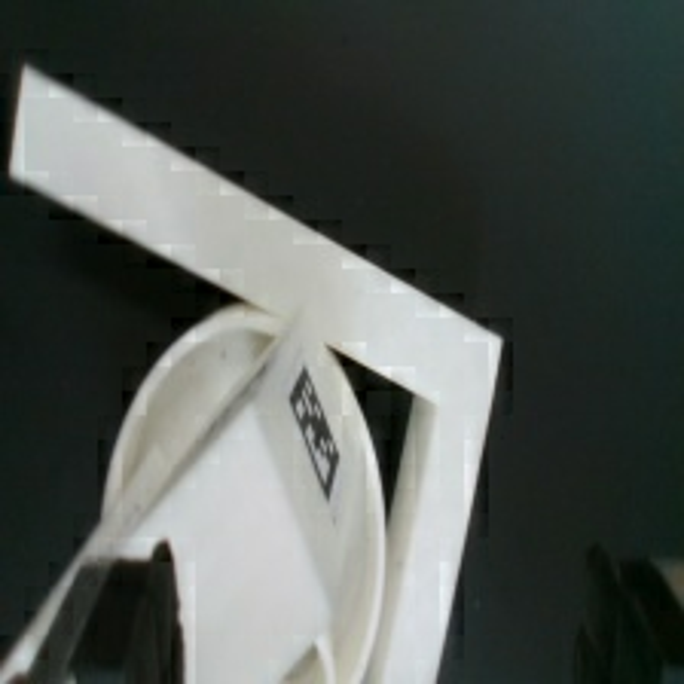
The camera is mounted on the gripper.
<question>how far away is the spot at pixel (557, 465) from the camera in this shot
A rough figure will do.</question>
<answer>22 centimeters.</answer>
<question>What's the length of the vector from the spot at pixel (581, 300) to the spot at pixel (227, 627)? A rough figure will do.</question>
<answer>17 centimeters.</answer>
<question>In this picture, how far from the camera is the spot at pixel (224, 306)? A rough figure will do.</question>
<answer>20 centimeters.</answer>
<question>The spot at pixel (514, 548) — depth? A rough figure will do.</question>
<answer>22 centimeters.</answer>
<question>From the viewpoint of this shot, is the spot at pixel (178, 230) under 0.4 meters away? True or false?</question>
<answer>True.</answer>
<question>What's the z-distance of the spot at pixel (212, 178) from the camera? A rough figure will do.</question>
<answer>16 centimeters.</answer>
